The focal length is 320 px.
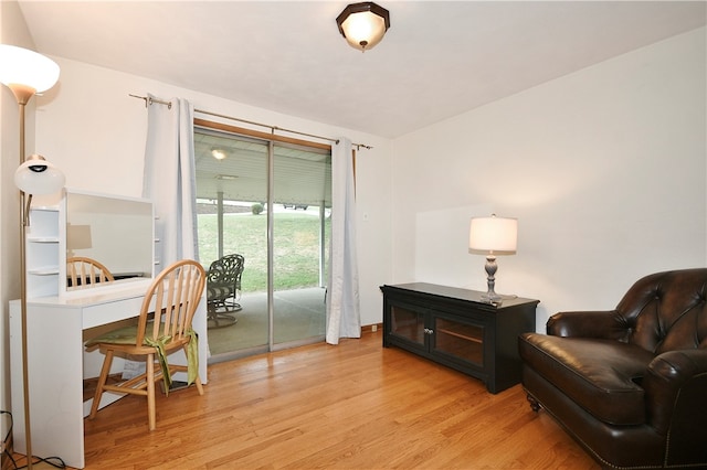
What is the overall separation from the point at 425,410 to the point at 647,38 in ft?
9.29

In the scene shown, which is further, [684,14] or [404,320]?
[404,320]

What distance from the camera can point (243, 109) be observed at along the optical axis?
10.3 feet

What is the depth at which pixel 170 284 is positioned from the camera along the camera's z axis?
1.97 m

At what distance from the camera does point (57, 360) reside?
1.66 metres

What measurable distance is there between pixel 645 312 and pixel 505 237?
3.05ft

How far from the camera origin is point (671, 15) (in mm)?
1884

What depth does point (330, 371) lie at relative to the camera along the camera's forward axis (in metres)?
2.79

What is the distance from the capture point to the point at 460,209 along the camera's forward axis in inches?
133

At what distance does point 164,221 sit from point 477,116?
303 cm

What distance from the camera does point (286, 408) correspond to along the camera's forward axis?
2.16m

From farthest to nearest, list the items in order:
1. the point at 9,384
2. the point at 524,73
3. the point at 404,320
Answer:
the point at 404,320 > the point at 524,73 > the point at 9,384

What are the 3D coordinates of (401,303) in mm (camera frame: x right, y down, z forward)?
(480, 690, 3223)

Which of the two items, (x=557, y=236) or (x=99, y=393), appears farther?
(x=557, y=236)

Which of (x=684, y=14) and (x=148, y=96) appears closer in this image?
(x=684, y=14)

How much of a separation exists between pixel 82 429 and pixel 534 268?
3192mm

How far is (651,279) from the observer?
2.06 meters

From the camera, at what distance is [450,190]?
348 cm

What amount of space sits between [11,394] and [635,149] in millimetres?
4065

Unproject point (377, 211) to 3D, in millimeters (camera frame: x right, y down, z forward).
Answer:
(305, -305, 4145)

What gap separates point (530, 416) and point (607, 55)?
2538 mm

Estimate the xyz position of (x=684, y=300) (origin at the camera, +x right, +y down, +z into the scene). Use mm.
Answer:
(1910, 379, 1862)

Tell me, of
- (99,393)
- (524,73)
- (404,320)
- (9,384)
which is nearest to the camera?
(9,384)
